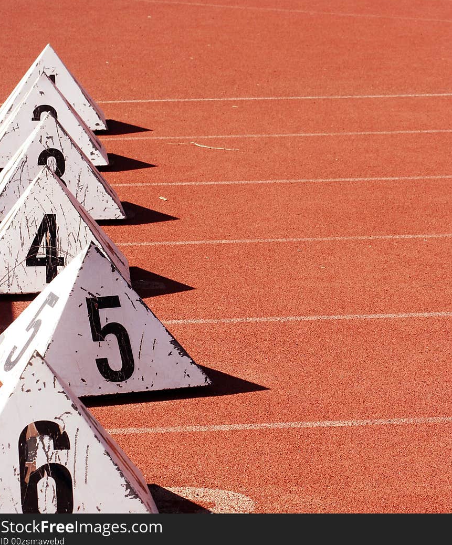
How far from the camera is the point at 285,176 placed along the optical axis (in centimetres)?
937

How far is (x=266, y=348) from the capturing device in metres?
5.76

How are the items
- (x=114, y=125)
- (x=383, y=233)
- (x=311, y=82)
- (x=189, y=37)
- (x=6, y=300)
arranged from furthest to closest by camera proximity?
(x=189, y=37)
(x=311, y=82)
(x=114, y=125)
(x=383, y=233)
(x=6, y=300)

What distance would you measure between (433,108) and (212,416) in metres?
8.33

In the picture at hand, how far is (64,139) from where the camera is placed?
25.0 feet

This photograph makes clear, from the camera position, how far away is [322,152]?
33.4ft

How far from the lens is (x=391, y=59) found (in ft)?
49.2

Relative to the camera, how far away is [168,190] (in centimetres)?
898

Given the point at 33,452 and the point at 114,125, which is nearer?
the point at 33,452

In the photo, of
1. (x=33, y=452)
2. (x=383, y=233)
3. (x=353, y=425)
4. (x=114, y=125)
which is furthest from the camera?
(x=114, y=125)

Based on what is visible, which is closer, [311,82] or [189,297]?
[189,297]

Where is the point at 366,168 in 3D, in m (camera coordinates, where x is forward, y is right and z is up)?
(9.66, 1.58, 1.17)

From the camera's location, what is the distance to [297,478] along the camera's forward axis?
4419 millimetres

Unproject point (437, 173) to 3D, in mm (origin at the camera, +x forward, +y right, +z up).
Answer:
(9537, 2345, 1103)

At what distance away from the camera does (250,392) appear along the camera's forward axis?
17.1 ft

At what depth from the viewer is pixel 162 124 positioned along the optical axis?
37.0 ft

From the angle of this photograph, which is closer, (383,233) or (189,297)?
(189,297)

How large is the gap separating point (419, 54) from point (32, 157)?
9.80 m

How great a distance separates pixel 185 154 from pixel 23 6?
10720mm

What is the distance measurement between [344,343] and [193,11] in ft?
48.4

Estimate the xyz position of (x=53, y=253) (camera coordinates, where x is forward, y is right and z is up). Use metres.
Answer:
(6.40, -1.28, 0.14)

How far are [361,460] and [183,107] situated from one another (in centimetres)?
823

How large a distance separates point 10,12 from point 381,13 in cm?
812
